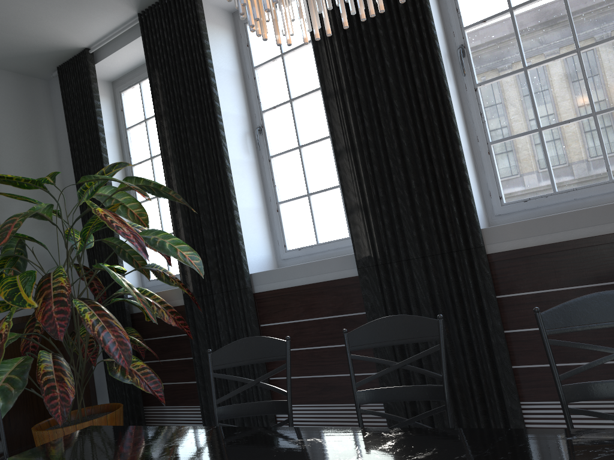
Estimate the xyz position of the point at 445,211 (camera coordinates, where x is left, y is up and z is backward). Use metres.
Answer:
(-0.71, -0.01, -2.71)

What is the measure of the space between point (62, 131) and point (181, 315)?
7.03 feet

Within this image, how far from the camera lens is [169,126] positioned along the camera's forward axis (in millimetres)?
3875

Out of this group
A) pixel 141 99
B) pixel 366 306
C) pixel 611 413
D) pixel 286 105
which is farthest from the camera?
pixel 141 99

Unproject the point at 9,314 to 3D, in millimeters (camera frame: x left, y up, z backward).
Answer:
(1532, -547, -2739)

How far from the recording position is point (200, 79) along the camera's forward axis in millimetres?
3705

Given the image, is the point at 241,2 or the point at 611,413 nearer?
the point at 241,2

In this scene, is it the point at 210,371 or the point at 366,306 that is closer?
the point at 210,371

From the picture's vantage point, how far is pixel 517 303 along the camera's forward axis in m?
2.60

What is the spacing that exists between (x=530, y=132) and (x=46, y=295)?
2.76m

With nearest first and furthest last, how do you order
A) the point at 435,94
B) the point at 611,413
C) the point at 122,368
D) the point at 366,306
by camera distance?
the point at 611,413 → the point at 435,94 → the point at 366,306 → the point at 122,368

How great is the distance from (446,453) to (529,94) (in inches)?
86.9

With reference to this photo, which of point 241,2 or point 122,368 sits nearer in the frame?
point 241,2

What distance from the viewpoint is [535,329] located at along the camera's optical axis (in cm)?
256

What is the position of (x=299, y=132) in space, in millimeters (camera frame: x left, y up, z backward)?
(53, 543, -3762)

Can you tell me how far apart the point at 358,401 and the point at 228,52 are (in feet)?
9.35

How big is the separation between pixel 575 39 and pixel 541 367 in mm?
1669

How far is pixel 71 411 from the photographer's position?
3.61 metres

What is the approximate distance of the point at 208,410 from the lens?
369 centimetres

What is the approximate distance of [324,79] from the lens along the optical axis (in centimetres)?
313

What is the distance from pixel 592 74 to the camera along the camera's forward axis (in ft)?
8.94

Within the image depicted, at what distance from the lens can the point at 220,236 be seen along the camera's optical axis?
359cm

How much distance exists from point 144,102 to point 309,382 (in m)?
2.84
